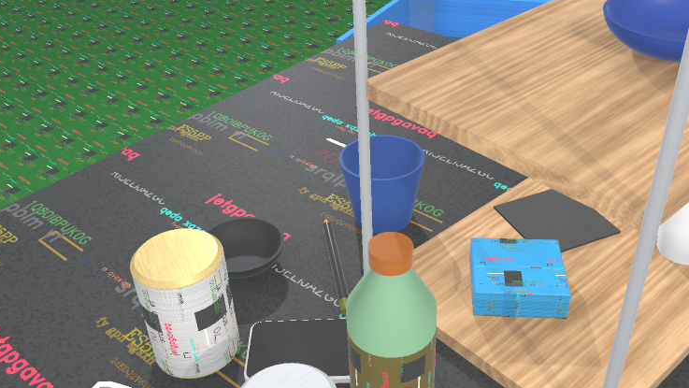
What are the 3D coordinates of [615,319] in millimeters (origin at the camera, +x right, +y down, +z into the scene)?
(239, 111, 625)

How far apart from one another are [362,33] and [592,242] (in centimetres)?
33.9

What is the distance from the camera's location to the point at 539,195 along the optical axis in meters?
0.778

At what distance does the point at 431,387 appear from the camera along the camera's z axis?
0.525 metres

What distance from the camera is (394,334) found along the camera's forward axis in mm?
471

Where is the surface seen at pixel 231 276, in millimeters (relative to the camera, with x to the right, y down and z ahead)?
(-109, 79, 690)

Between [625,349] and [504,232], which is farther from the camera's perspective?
[504,232]

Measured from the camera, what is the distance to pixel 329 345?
0.624 metres

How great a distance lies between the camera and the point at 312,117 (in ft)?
3.219

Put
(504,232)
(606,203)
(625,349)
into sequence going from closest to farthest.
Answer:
(606,203) → (625,349) → (504,232)

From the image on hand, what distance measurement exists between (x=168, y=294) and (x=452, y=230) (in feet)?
1.028

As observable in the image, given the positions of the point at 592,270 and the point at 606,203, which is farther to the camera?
the point at 592,270

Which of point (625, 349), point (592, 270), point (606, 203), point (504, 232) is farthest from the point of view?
point (504, 232)

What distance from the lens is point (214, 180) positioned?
86.2 cm

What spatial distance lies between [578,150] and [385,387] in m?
0.209

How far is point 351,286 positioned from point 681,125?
39.1cm

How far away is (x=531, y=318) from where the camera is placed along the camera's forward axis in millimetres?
631

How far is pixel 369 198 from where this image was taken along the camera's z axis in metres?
0.628

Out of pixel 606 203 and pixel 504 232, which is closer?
pixel 606 203

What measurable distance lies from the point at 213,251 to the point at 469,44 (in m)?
0.280

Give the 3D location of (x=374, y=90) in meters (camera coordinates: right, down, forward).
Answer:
(0.023, -0.081, 0.559)

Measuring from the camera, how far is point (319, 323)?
64.7cm

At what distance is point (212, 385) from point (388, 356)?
194 mm
